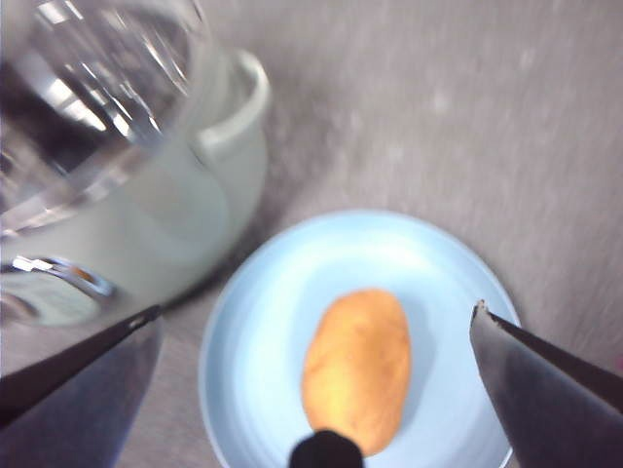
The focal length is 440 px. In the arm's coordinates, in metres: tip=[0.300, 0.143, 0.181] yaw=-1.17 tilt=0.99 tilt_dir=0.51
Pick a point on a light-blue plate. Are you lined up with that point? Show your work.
Light-blue plate: at (260, 329)
Going straight down, the gripper lands at: (353, 409)
Gap right in the picture: about -0.068 m
Gap up in the picture: about 0.067 m
Picture right, in the arm's axes = (cos(yaw), sin(yaw)) = (cos(-1.17), sin(-1.17)) = (0.390, -0.921)
Picture up, in the arm's axes = (-sin(yaw), cos(yaw)) = (0.921, 0.390)
Move = gap right * picture right + gap up * picture up = -0.068 * (0.390, -0.921) + 0.067 * (0.921, 0.390) = (0.035, 0.089) m
New position = tip + move = (0.300, 0.143) + (0.035, 0.089) = (0.335, 0.232) m
Length of the move = sqrt(0.035^2 + 0.089^2) = 0.096 m
Lined up (within 0.02 m)? 0.096 >= 0.02, so no
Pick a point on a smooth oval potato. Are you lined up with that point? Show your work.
Smooth oval potato: at (357, 361)
Going straight down, the gripper lands at: (353, 409)
Gap right in the picture: about 0.004 m
Gap up in the picture: about 0.022 m
Picture right, in the arm's axes = (cos(yaw), sin(yaw)) = (cos(-1.17), sin(-1.17)) = (0.390, -0.921)
Picture up, in the arm's axes = (-sin(yaw), cos(yaw)) = (0.921, 0.390)
Move = gap right * picture right + gap up * picture up = 0.004 * (0.390, -0.921) + 0.022 * (0.921, 0.390) = (0.022, 0.005) m
New position = tip + move = (0.300, 0.143) + (0.022, 0.005) = (0.322, 0.148) m
Length of the move = sqrt(0.022^2 + 0.005^2) = 0.023 m
Lined up (within 0.02 m)? 0.023 >= 0.02, so no
